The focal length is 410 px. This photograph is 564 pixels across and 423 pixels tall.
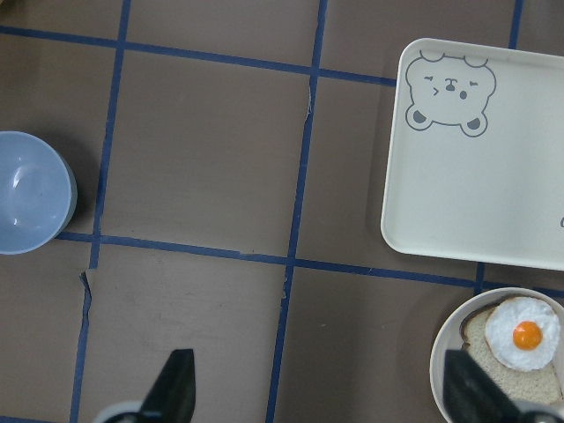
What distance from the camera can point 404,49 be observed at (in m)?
0.509

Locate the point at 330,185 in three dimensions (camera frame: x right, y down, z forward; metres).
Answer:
(0.055, -0.032, 0.509)

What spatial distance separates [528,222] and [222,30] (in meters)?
0.453

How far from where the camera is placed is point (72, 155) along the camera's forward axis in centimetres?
49.8

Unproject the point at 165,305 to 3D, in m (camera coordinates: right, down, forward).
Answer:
(-0.149, 0.117, 0.503)

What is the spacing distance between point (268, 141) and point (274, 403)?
326mm

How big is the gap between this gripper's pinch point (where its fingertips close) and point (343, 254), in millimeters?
354

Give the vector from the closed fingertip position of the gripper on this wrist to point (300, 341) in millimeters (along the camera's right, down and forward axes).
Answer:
(7, 105, 348)

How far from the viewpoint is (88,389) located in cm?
50.0

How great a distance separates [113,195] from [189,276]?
13.7 cm

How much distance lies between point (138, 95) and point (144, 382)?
1.162 ft

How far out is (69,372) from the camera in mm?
499

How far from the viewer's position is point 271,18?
0.505 metres

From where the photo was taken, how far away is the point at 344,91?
508mm

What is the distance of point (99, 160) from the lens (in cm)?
49.9

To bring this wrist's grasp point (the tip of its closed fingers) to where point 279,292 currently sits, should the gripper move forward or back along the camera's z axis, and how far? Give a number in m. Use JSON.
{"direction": "forward", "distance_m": 0.347}

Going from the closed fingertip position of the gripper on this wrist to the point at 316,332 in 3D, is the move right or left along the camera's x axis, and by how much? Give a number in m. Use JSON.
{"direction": "right", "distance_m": 0.027}

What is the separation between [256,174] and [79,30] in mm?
278

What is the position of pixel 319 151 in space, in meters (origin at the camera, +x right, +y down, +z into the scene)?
(0.042, -0.074, 0.508)

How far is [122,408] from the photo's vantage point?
50.2cm

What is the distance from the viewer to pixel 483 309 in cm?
50.5

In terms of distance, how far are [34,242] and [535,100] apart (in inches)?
24.83
